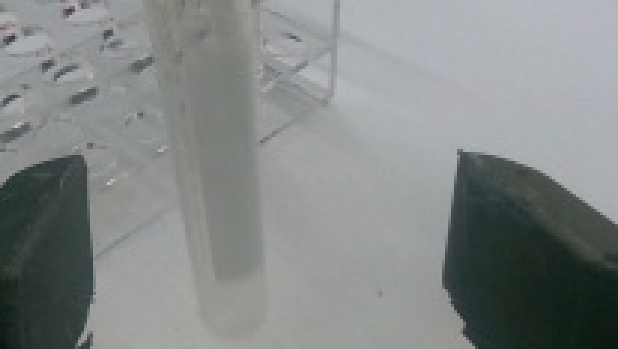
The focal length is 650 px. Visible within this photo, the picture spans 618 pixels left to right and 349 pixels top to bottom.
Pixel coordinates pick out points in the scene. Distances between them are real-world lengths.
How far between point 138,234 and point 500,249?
6.70 inches

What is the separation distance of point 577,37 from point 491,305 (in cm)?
27.4

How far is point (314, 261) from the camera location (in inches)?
8.99

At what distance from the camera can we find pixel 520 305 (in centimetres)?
8.7

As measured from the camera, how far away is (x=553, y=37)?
13.15 inches

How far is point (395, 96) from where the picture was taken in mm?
299

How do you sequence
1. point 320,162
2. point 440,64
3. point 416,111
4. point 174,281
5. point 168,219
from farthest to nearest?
point 440,64 → point 416,111 → point 320,162 → point 168,219 → point 174,281

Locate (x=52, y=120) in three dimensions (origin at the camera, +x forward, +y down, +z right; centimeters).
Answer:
(18.9, -1.6, -7.8)

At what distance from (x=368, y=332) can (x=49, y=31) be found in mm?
144

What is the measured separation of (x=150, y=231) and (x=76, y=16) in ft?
0.266

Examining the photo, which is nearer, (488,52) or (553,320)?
(553,320)

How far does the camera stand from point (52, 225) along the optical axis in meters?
0.081

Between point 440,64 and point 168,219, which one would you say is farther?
point 440,64

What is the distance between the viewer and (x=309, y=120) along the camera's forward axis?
285 mm

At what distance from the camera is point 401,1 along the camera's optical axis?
14.18 inches

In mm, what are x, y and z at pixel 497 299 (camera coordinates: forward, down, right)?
(92, 17, 25)

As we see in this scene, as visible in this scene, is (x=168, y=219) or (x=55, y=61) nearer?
(x=55, y=61)

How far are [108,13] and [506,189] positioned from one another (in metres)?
0.168

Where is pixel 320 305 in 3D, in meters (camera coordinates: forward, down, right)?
(0.215, 0.044, 0.003)

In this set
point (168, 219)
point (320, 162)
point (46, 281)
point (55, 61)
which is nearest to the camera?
point (46, 281)

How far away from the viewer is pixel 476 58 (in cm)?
32.1

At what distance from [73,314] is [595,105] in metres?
0.262

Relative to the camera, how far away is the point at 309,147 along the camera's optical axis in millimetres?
272
